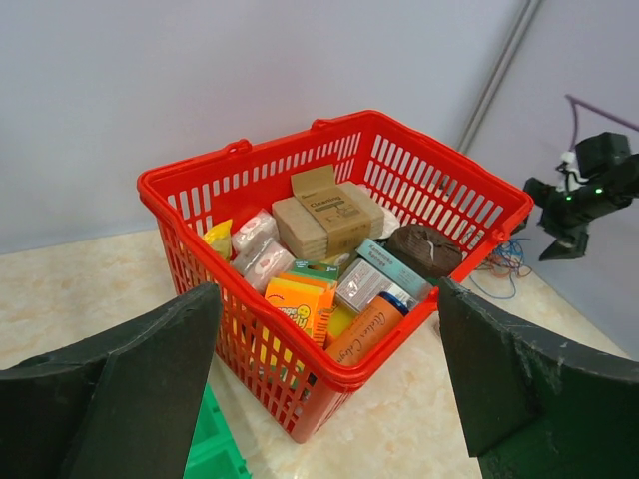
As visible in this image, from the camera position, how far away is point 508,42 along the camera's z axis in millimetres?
835

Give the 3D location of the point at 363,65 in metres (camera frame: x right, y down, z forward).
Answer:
(0.072, -0.322, 0.714)

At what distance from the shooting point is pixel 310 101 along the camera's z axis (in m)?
0.709

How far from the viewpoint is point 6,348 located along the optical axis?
1.605 ft

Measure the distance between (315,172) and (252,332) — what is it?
30.5 cm

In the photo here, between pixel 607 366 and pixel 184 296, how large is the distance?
10.9 cm

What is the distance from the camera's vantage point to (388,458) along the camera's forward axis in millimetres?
487

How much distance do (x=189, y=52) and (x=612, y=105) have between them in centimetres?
74.5

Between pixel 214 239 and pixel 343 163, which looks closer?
pixel 214 239

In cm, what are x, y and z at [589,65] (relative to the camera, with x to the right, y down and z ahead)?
(50.3, -33.2, 73.3)

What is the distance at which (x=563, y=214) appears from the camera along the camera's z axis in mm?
655

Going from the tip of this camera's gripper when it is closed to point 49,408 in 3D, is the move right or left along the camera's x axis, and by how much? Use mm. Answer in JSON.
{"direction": "left", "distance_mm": 43}

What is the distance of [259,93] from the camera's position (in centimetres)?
64.9

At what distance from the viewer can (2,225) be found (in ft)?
1.910

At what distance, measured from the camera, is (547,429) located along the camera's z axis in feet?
0.237

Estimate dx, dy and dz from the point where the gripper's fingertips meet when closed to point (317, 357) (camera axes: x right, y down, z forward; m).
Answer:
(-0.007, 0.071, 0.149)

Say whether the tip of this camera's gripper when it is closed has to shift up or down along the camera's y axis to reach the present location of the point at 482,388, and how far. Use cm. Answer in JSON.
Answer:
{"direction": "down", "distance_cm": 2.0}

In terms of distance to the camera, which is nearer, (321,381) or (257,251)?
(321,381)

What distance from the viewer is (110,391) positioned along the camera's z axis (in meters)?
0.075

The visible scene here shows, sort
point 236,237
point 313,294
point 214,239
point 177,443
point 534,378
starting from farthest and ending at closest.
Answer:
1. point 236,237
2. point 214,239
3. point 313,294
4. point 177,443
5. point 534,378

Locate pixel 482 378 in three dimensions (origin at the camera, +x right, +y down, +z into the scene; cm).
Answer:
(4.2, 3.7, 10.3)

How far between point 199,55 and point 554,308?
78.0 centimetres

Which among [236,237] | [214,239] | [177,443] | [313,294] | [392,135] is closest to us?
[177,443]

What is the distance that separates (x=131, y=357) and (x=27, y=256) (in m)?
0.664

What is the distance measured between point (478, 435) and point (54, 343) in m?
0.578

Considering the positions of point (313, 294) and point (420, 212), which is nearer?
point (313, 294)

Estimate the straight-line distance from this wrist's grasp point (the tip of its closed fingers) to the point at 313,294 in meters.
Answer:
0.331
